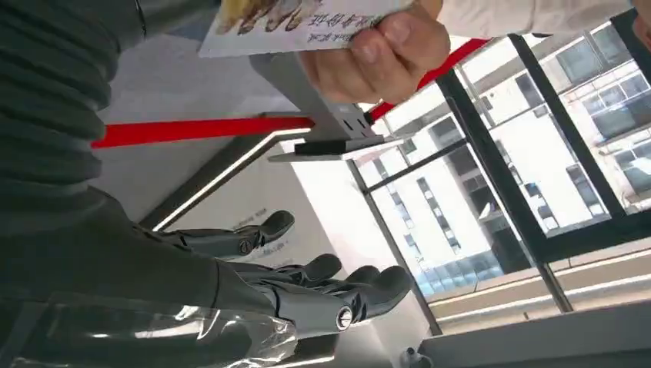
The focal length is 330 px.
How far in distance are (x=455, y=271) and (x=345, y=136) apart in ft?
10.03

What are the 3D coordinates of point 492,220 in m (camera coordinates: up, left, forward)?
(-0.367, -1.697, 3.355)

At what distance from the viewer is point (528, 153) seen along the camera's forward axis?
2862 millimetres

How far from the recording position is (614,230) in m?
2.39

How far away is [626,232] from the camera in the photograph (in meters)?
2.34

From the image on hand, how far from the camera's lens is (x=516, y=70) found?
294.2cm

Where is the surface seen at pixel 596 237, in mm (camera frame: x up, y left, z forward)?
(-402, -2024, 2451)

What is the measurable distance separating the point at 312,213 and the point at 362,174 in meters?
1.06

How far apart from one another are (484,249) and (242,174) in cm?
265.1

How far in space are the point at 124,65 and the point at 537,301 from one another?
3606 millimetres

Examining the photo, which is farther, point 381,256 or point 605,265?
point 381,256

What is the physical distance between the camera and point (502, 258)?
11.021ft

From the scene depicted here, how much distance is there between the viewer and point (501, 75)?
9.902 feet

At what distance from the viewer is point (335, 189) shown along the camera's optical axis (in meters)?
3.62

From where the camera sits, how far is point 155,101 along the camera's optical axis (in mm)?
2144
